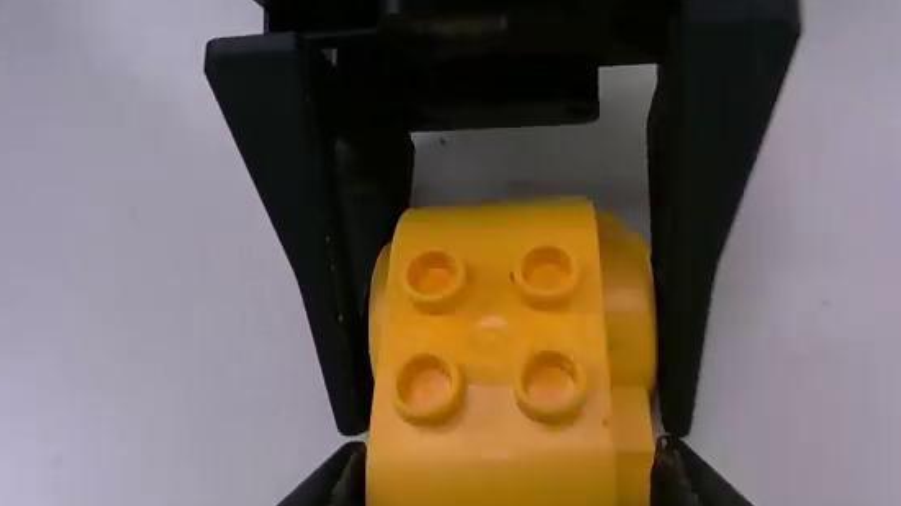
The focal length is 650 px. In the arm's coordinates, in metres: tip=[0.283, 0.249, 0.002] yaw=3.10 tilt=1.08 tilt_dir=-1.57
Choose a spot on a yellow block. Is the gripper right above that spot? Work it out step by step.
Yellow block: pixel (510, 457)
Spot straight below the gripper: (514, 475)
Gap right in the picture: about 0.000 m
Gap up in the picture: about -0.001 m
Picture right, in the arm's axes = (cos(yaw), sin(yaw)) = (cos(3.10), sin(3.10)) = (-0.999, 0.042)
Picture up, in the arm's axes = (-sin(yaw), cos(yaw)) = (-0.042, -0.999)
Move = gap right * picture right + gap up * picture up = 0.000 * (-0.999, 0.042) + (-0.001) * (-0.042, -0.999) = (0.000, 0.001) m
Goal = tip + move = (0.283, 0.249) + (0.000, 0.001) = (0.283, 0.250) m
Distance to move = sqrt(0.000^2 + 0.001^2) = 0.001 m
Lined up (within 0.02 m)? 0.001 < 0.02, so yes
